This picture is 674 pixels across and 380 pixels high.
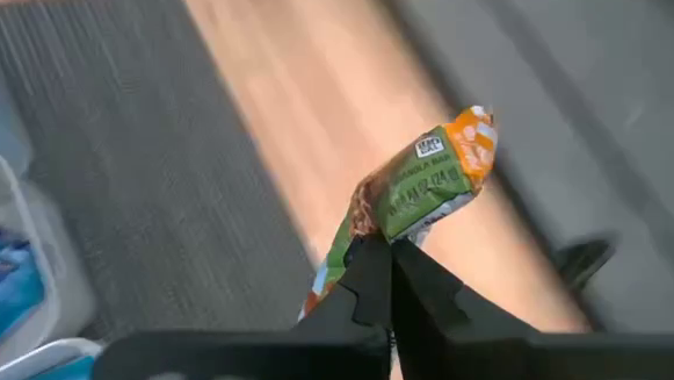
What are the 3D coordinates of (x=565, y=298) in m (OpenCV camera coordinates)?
(0.229, 0.108, 0.367)

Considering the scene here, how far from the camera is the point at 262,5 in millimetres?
406

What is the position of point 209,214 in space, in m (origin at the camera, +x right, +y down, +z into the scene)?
(-0.108, 0.021, 0.320)

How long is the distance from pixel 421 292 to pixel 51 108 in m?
0.38

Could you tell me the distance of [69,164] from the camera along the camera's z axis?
318 mm

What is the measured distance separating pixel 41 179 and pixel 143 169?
77mm

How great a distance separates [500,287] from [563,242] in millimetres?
97

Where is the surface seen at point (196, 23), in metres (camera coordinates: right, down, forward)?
(-0.143, -0.169, 0.383)

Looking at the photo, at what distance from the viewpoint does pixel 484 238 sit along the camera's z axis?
0.37 meters

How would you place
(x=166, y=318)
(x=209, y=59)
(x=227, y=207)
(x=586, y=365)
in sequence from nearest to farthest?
(x=586, y=365) < (x=166, y=318) < (x=227, y=207) < (x=209, y=59)

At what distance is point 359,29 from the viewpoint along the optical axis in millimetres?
421

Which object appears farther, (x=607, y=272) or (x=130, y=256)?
(x=607, y=272)

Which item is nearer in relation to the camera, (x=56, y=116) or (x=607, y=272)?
(x=56, y=116)

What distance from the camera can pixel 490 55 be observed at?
0.45 metres

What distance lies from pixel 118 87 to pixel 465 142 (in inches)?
13.92

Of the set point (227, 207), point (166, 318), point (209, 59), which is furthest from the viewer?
point (209, 59)

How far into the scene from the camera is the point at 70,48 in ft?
1.14

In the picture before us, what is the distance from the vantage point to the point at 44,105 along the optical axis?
32.9 cm

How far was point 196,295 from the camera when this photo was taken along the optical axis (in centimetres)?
29.5

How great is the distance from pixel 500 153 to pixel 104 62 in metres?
0.41

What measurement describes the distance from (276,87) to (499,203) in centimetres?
25.9

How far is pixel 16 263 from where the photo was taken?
262mm

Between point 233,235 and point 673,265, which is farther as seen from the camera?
point 673,265
